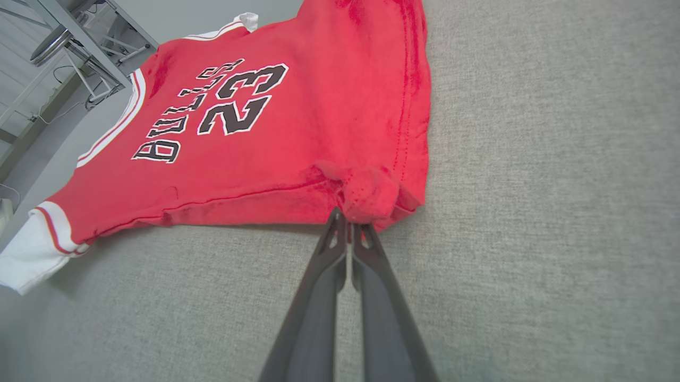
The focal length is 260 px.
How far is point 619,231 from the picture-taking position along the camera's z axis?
0.333 ft

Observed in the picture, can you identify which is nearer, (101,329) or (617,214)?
(617,214)

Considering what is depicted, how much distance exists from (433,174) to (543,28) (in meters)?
0.13

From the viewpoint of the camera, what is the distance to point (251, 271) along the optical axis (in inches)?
6.25

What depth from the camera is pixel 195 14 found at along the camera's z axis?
0.59 metres

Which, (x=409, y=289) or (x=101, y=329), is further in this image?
(x=101, y=329)

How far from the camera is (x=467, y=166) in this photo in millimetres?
137

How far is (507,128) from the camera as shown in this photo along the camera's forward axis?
0.457 feet

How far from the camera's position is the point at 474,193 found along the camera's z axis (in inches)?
5.12

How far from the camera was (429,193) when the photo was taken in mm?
139

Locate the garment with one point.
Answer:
(367, 197)

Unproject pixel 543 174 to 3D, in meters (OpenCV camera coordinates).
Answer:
(0.098, -0.007, 0.122)

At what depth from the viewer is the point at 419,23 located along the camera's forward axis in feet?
0.62

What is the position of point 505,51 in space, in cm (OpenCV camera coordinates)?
(10.8, -8.9, 16.5)

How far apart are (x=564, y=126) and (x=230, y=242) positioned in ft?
0.67

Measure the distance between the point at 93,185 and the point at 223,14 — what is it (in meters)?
0.49

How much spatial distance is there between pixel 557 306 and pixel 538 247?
2.4cm

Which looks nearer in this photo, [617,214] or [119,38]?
[617,214]
